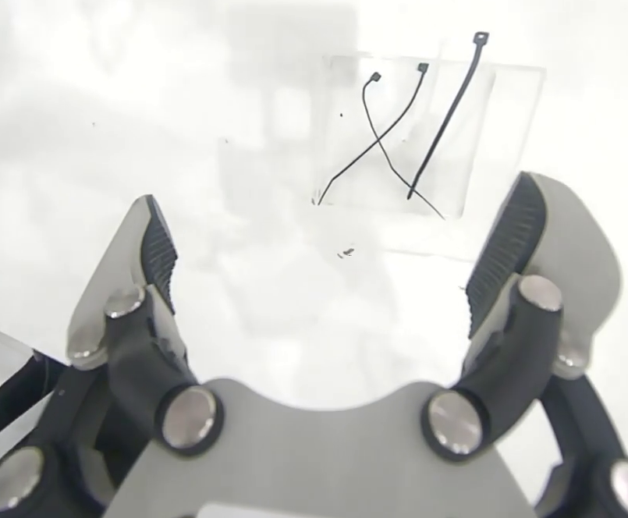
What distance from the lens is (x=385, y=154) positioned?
18.5 cm

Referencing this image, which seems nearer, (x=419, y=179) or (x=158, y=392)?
(x=158, y=392)

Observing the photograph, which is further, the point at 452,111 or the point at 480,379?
the point at 452,111

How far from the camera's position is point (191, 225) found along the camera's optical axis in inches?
8.71

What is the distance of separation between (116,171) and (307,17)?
0.144 m

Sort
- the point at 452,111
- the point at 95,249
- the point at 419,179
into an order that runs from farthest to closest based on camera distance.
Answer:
the point at 95,249, the point at 419,179, the point at 452,111

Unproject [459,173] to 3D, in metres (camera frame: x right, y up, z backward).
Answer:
(0.082, 0.049, -0.186)

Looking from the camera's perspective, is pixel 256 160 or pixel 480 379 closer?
pixel 480 379

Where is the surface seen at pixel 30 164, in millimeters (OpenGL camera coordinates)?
(-172, 59, -209)

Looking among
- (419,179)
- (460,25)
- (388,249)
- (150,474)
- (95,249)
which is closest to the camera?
(150,474)

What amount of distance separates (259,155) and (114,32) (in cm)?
10.0

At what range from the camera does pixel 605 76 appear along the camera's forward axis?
151 mm

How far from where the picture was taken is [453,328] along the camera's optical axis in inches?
9.59

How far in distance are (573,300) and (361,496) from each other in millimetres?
55

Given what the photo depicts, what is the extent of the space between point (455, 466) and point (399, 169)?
151 millimetres

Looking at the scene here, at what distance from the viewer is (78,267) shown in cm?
24.7

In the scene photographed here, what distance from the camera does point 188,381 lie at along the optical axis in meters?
0.076

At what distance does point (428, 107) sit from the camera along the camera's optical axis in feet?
0.553

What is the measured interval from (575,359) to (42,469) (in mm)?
99

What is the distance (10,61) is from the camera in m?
0.176

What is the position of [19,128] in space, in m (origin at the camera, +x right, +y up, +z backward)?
(-0.172, 0.078, -0.197)

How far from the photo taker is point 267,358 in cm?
27.4
